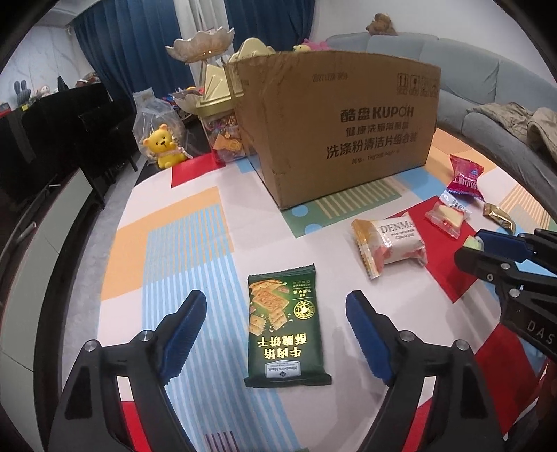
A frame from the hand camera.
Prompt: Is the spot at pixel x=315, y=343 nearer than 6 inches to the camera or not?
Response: yes

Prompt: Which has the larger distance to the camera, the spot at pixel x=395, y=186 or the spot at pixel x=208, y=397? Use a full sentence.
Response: Of the spot at pixel x=395, y=186 and the spot at pixel x=208, y=397, the more distant from the viewpoint is the spot at pixel x=395, y=186.

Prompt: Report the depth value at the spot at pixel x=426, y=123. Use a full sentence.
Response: In camera coordinates, the spot at pixel x=426, y=123 has a depth of 7.4 inches.

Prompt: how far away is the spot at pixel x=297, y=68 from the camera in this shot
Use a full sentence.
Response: The distance between the camera and the spot at pixel x=297, y=68 comes out to 4.7 inches.

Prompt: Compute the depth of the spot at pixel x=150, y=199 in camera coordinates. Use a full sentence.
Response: The spot at pixel x=150, y=199 appears at a camera distance of 11.7 inches.

